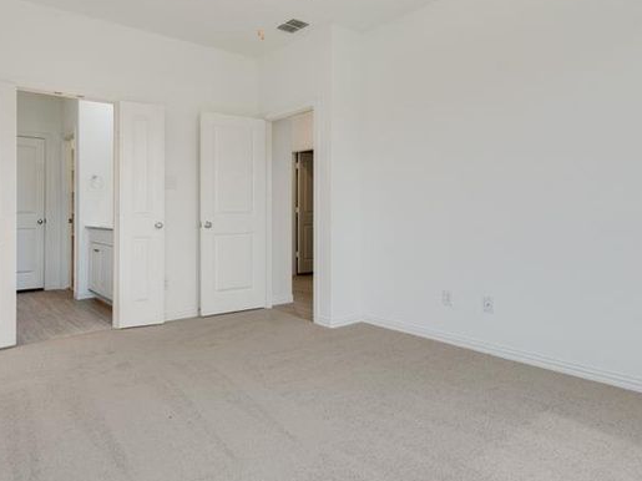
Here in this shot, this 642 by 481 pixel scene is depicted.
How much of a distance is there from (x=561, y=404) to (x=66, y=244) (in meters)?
5.55

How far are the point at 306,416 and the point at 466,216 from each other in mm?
2087

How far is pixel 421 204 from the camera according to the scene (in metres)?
4.00

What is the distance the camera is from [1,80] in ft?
10.0

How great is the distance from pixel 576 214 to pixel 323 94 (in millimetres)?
2169

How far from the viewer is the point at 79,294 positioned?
5.10 metres

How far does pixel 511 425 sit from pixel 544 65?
228 cm

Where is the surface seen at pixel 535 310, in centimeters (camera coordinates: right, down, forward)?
(139, 46, 339)

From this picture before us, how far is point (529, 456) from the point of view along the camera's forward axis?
2.14m

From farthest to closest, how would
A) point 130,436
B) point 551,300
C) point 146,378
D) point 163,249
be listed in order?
point 163,249
point 551,300
point 146,378
point 130,436

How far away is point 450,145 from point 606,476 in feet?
7.92

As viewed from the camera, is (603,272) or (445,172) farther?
(445,172)

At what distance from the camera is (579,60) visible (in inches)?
123

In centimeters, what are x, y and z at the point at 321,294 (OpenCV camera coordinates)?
(-4, 48, 424)

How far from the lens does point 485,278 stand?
3640mm

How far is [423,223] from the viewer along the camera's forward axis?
3997 mm

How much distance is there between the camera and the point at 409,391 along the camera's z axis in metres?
2.80

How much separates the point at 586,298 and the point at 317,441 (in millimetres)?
2022

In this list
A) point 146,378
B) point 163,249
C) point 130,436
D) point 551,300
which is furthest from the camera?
point 163,249

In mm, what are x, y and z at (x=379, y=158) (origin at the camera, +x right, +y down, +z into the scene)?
(491, -757, 4276)

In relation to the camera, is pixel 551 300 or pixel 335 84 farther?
pixel 335 84

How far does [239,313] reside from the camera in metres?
4.58
